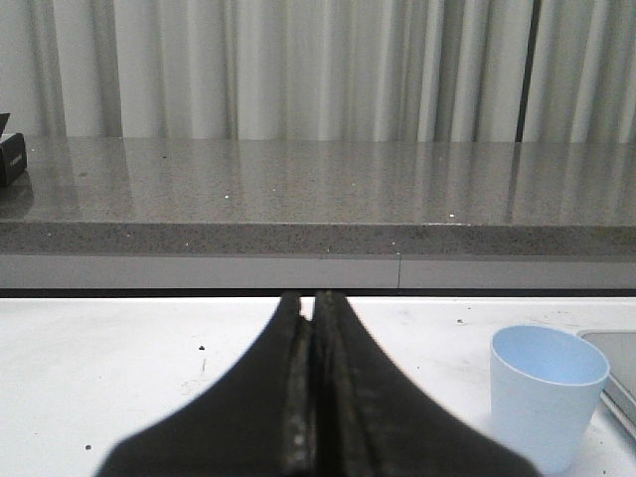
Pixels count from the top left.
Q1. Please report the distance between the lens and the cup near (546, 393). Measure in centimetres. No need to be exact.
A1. 32 centimetres

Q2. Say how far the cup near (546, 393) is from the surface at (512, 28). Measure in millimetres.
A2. 1012 millimetres

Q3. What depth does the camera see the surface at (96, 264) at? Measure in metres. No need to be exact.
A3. 0.59 metres

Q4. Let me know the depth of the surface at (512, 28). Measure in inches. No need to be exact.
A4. 44 inches

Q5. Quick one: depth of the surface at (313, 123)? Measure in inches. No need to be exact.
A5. 47 inches

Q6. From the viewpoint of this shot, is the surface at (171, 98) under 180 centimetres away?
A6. yes

